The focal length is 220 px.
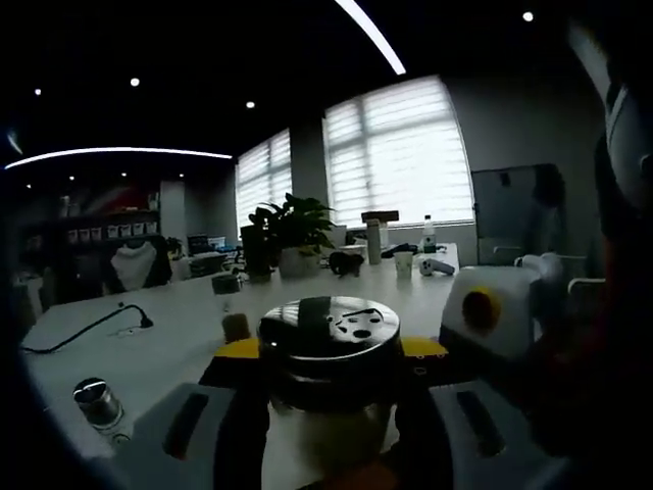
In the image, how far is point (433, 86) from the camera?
5.718ft

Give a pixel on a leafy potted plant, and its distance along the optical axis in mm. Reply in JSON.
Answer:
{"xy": [296, 230], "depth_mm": 908}

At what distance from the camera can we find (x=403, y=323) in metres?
0.377

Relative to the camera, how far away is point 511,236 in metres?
1.314

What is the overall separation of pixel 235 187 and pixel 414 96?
3601 mm

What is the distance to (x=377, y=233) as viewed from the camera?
1054 millimetres

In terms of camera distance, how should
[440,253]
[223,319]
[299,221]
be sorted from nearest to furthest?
1. [223,319]
2. [299,221]
3. [440,253]

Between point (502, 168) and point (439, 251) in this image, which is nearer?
point (439, 251)

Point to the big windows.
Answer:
[398, 153]

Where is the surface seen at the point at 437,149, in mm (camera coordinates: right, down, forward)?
(1076, -977, 1894)

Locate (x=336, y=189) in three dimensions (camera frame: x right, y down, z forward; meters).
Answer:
(0.032, -0.687, 2.663)

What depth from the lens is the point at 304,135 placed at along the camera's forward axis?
280.8 centimetres

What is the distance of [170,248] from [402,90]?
3.617 meters

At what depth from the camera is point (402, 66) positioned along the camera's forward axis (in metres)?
1.550

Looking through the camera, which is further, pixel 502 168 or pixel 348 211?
pixel 348 211

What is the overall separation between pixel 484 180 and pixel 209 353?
200.9 cm

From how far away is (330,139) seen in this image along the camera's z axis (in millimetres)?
2634

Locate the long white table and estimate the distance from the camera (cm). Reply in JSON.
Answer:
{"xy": [173, 343], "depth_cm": 29.7}

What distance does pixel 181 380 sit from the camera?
0.199 meters

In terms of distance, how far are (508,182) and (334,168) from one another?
6.676 feet
